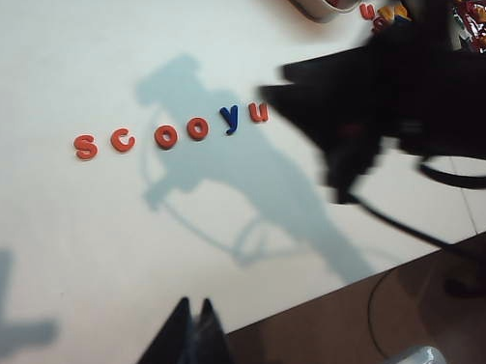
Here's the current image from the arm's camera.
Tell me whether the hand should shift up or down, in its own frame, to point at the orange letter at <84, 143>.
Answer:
down
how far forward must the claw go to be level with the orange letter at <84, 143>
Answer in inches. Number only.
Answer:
12.4
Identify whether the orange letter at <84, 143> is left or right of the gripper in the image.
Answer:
left
